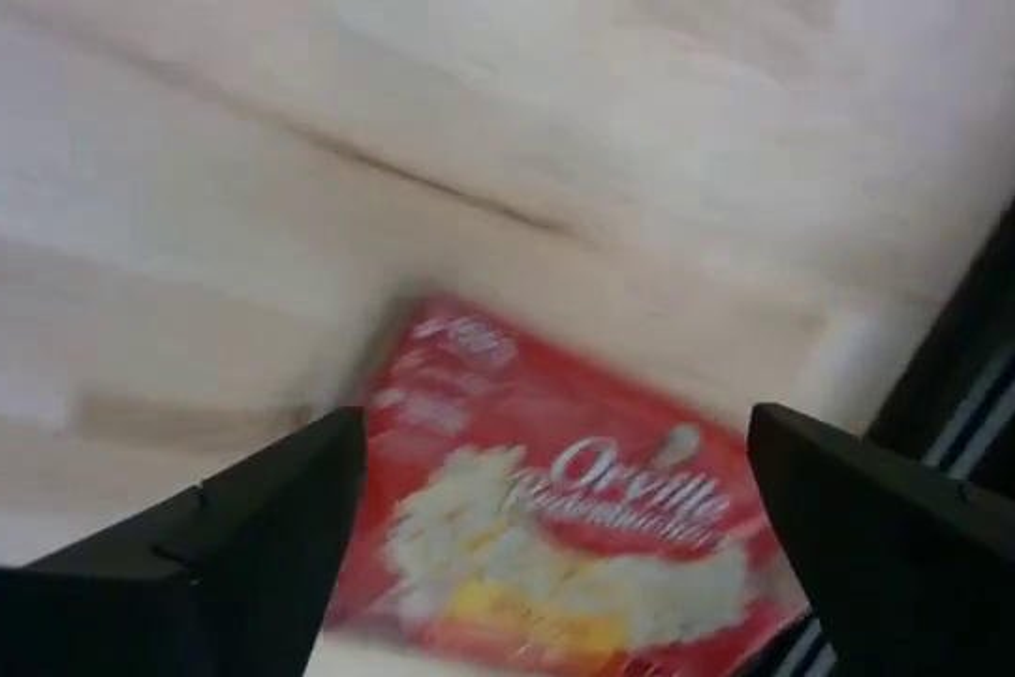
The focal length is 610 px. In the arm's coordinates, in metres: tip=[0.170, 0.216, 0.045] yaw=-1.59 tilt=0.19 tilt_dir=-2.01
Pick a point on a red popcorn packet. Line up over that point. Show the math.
Red popcorn packet: at (557, 536)
Where the gripper would land: (517, 307)
Offset right in the image ≈ 0.010 m
Offset up in the image ≈ -0.073 m
Image right, in the arm's axes = (cos(yaw), sin(yaw)) = (cos(-1.59), sin(-1.59)) = (-0.019, -1.000)
Image up, in the arm's axes = (-sin(yaw), cos(yaw)) = (1.000, -0.019)
Move = offset right × image right + offset up × image up = 0.010 × (-0.019, -1.000) + (-0.073) × (1.000, -0.019) = (-0.073, -0.009) m
Goal = tip + move = (0.170, 0.216) + (-0.073, -0.009) = (0.097, 0.207) m
Length of the move = √((-0.073)² + (-0.009)²) = 0.074 m
Lined up already (within 0.02 m)? 0.074 ≥ 0.02, so no
